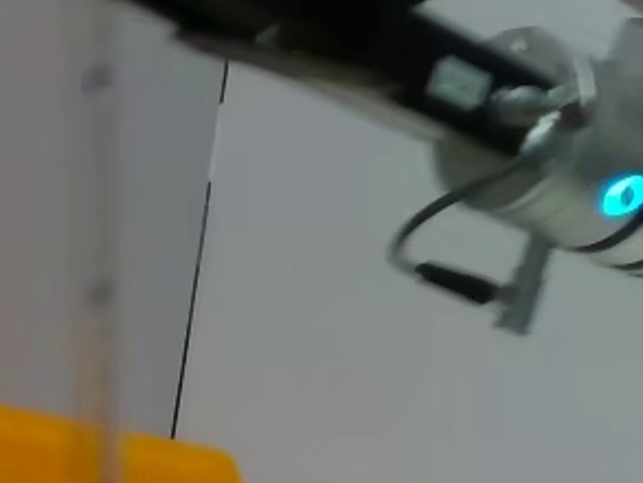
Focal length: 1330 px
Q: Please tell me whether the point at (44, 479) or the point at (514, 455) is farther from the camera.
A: My answer is the point at (514, 455).
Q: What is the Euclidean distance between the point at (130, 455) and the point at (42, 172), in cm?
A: Roughly 22.0 cm.
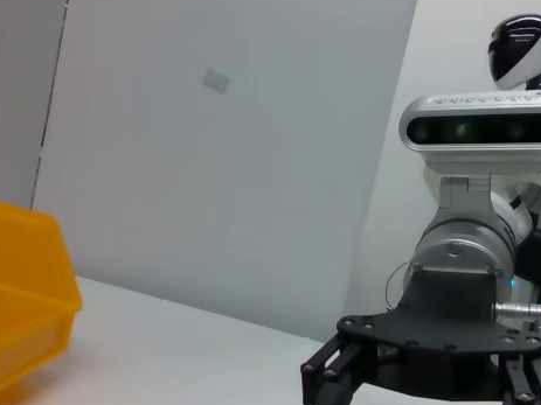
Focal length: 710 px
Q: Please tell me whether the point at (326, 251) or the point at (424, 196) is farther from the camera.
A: My answer is the point at (424, 196).
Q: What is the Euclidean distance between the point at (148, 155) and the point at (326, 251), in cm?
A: Roughly 23.9 cm.
